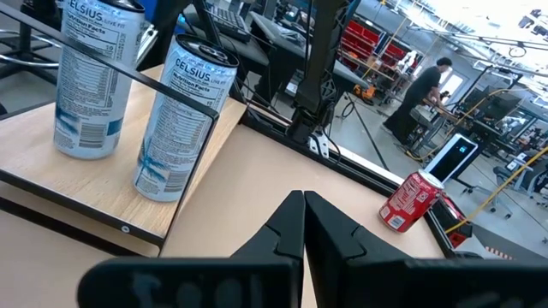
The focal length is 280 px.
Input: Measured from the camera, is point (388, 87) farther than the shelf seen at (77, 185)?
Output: Yes.
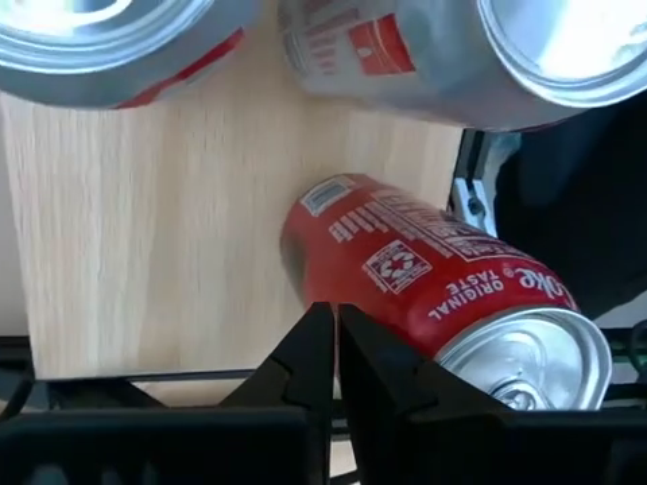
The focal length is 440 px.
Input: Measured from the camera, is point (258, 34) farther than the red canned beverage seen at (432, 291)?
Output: Yes.
